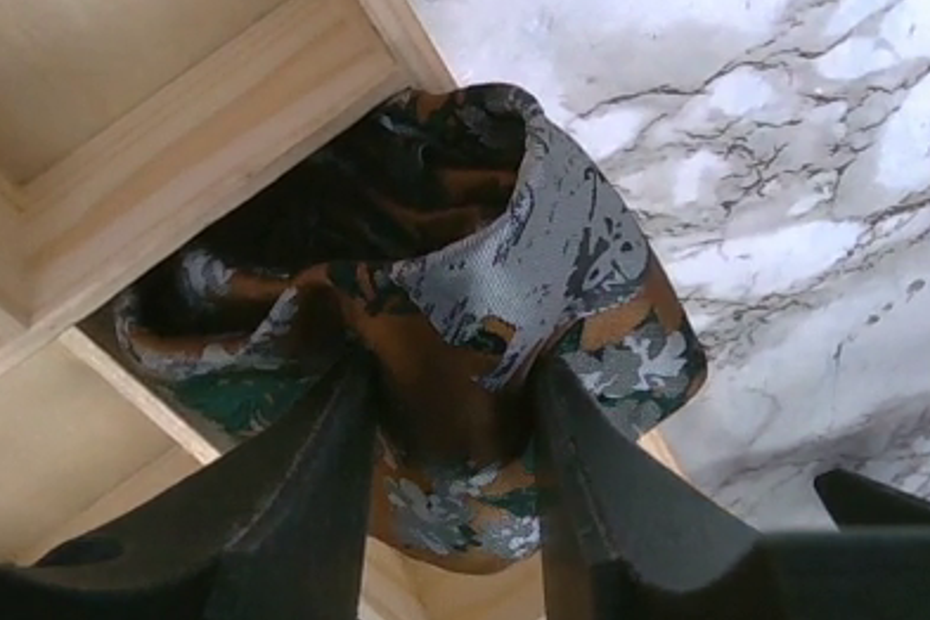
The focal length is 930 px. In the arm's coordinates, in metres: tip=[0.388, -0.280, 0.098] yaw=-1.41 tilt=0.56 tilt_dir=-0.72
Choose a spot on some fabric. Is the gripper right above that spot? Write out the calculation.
Fabric: at (427, 209)
Going straight down, the gripper lands at: (453, 375)
Offset right in the image: about 0.003 m
Offset up in the image: about 0.023 m
Image right, in the arm's axes = (cos(yaw), sin(yaw)) = (cos(-1.41), sin(-1.41)) = (0.160, -0.987)
Image up, in the arm's axes = (-sin(yaw), cos(yaw)) = (0.987, 0.160)
Move = offset right * image right + offset up * image up = 0.003 * (0.160, -0.987) + 0.023 * (0.987, 0.160) = (0.023, 0.001) m
Goal = tip + move = (0.388, -0.280) + (0.023, 0.001) = (0.411, -0.279) m
Length of the move = sqrt(0.023^2 + 0.001^2) = 0.023 m
Lined up (within 0.02 m)? 0.023 >= 0.02, so no
